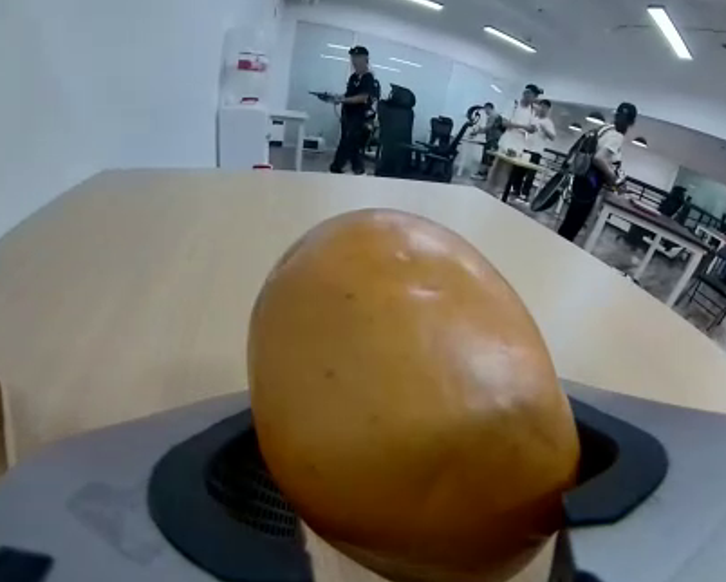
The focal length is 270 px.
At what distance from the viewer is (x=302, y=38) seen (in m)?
3.346

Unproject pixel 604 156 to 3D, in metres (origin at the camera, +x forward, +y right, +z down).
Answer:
(1.303, 1.680, -0.917)

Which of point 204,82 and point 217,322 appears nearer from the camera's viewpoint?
point 217,322

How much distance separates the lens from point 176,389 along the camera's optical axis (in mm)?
148

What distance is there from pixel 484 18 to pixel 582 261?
601.7cm

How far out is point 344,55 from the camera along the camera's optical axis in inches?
142.32

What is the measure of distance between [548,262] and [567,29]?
6.099m

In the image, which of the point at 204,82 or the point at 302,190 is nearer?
the point at 302,190

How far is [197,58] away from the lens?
824 mm

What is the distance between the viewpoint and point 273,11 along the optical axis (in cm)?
225.3

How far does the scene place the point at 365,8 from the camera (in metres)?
3.123

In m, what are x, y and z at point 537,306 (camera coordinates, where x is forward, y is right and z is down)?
(0.259, 0.187, 0.022)

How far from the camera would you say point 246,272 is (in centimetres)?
25.5

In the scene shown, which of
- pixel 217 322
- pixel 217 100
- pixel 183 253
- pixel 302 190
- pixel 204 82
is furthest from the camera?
pixel 217 100

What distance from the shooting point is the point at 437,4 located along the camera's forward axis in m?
2.617

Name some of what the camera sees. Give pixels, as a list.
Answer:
- orange fruit [412,394]

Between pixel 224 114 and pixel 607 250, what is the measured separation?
408.7cm
